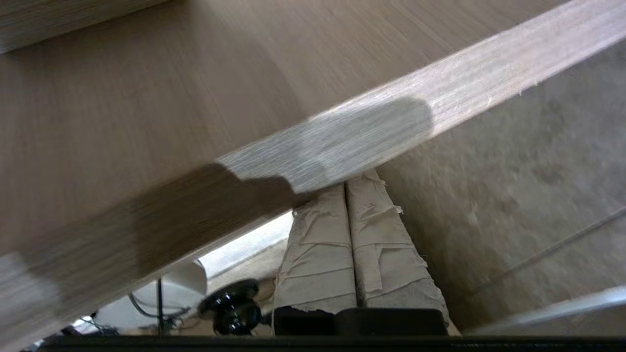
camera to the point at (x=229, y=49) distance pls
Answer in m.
It's roughly 0.112 m from the lens.
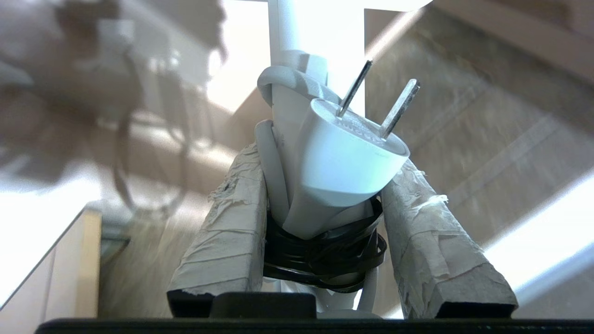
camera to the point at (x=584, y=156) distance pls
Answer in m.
It's roughly 0.265 m from the lens.
